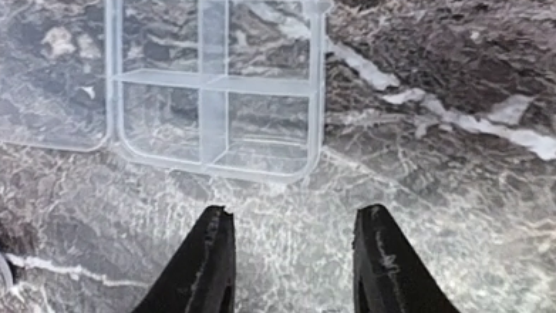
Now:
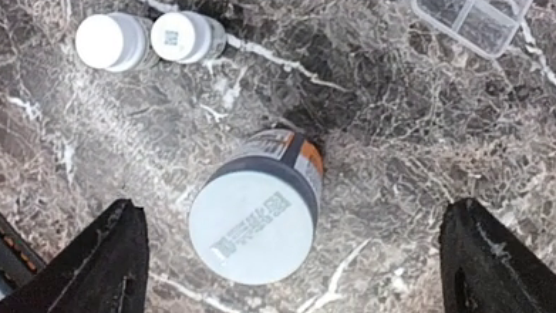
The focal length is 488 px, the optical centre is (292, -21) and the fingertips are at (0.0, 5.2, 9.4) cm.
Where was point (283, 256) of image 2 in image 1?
out of view
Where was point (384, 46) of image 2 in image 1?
[152, 209]
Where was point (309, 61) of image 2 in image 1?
[88, 261]
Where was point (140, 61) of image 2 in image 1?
out of view
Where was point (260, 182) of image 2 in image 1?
out of view
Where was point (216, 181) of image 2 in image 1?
out of view
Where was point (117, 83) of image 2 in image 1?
out of view
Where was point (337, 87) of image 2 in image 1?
[135, 284]
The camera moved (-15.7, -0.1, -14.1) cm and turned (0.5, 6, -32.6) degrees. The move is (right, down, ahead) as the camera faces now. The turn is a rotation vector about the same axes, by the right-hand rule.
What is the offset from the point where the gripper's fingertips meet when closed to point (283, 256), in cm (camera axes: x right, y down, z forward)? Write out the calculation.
In image 1: out of view, so can't triangulate
Estimated depth ≈ 17.2 cm
Right of the camera ≈ -0.3 cm
Down from the camera ≈ 10.9 cm
Offset = (right, down, depth) - fingertips = (-0.3, 10.9, 17.2) - (0.0, 5.2, 9.4) = (-0.3, 5.7, 7.8) cm
Is that point where the fingertips would close? no
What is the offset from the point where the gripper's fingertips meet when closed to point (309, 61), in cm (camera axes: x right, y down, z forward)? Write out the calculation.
In image 1: (88, 261)
Lens distortion: too large to triangulate
Estimated depth ≈ 29.0 cm
Right of the camera = (x - centre x) · depth / focal length = (309 - 292) · 29.0 / 488 = 1.0 cm
Down from the camera = (y - centre y) · depth / focal length = (61 - (-21)) · 29.0 / 488 = 4.9 cm
Offset = (right, down, depth) - fingertips = (1.0, 4.9, 29.0) - (0.0, 5.2, 9.4) = (1.0, -0.3, 19.6) cm
Is that point where the fingertips would close? no
